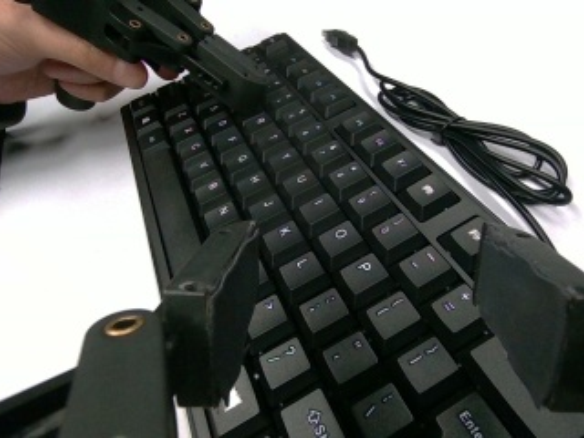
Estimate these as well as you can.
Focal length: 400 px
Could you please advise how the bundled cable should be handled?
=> Lift it gently by the bundle and avoid pulling on the connector or the wire.
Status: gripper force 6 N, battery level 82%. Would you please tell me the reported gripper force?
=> 6 N
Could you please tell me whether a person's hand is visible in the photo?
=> Yes, a hand is visible at the upper left.
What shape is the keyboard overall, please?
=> A long, flat rectangle
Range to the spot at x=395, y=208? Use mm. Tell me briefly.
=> From where the picture was taken, the spot at x=395, y=208 is about 158 millimetres away.
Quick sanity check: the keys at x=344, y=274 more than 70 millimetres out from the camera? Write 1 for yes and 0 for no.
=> 1
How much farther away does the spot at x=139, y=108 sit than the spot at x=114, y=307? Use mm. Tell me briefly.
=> Depth-wise, the spot at x=139, y=108 exceeds the spot at x=114, y=307 by 83 millimetres.
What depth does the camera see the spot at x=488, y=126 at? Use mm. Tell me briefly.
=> The estimated depth of the spot at x=488, y=126 from the camera is 185 millimetres.
